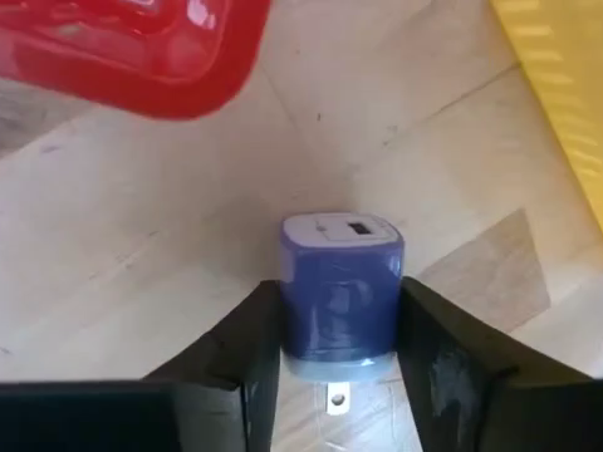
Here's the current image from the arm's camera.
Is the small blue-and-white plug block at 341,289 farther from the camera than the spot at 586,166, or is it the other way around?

spot at 586,166

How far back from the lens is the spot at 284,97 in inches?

4.0

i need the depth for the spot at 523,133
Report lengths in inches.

4.9

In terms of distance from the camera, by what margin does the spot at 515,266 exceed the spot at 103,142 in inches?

1.8

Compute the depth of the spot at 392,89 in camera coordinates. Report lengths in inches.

4.3

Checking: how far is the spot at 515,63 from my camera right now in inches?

4.5

